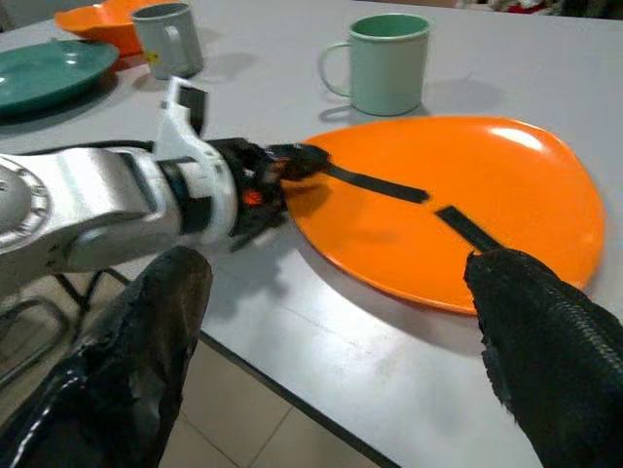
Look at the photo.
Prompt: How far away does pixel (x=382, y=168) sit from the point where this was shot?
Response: Around 0.342 metres.

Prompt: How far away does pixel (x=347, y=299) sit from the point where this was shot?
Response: Around 0.251 metres.

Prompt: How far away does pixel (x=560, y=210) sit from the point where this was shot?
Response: Around 0.278 metres.

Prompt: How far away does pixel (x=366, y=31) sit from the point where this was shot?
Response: Around 0.411 metres.

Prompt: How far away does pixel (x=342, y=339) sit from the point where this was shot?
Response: Around 0.233 metres.

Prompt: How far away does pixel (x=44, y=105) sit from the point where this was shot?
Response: Around 0.491 metres.

